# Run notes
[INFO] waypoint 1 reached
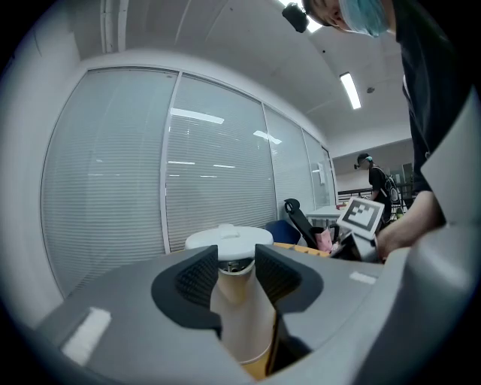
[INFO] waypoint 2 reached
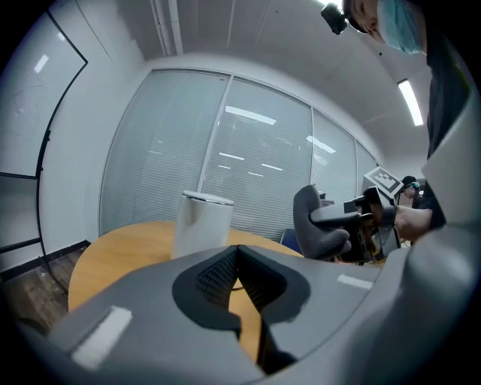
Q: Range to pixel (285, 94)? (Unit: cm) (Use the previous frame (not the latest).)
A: 167.7cm
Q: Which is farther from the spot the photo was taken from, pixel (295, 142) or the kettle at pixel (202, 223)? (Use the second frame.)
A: pixel (295, 142)
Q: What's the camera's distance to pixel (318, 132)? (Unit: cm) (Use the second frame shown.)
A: 111.3cm
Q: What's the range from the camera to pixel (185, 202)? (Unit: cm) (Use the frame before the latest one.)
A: 73.8cm
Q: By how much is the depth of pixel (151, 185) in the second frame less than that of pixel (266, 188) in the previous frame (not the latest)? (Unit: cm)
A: 31.7cm
